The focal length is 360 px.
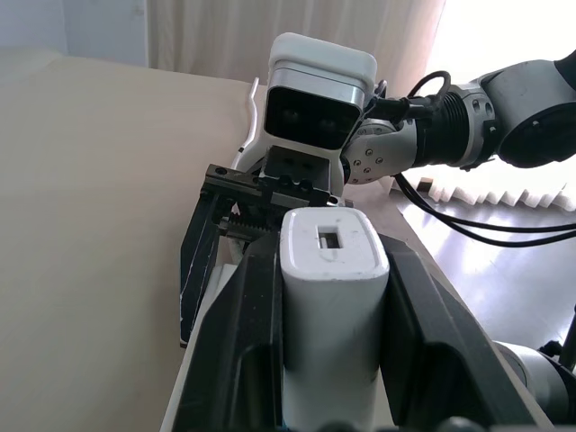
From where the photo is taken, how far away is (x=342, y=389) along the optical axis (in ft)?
0.253

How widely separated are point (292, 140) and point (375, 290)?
0.440 ft

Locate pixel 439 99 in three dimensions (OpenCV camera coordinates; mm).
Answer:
(111, -87, 259)

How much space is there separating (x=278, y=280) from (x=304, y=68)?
10.5cm

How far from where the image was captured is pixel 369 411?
81mm

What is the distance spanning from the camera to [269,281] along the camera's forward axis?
0.070 metres

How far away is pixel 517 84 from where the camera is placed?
0.795 feet

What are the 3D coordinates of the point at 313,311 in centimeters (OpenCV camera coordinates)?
(0.5, 1.9, 7.0)

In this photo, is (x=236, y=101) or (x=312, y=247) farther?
(x=236, y=101)

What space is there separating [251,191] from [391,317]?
0.131 meters

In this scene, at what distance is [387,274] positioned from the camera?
7.0 cm

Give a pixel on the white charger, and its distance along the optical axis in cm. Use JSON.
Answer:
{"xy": [330, 296], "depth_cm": 6.9}

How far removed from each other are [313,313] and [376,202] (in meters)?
0.279

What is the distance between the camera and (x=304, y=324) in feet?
0.235

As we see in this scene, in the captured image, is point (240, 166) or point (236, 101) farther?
point (236, 101)

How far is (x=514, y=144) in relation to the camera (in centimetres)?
24.5

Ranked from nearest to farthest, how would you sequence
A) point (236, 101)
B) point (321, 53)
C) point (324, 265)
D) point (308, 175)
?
1. point (324, 265)
2. point (321, 53)
3. point (308, 175)
4. point (236, 101)

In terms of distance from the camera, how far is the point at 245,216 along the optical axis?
19.8 cm
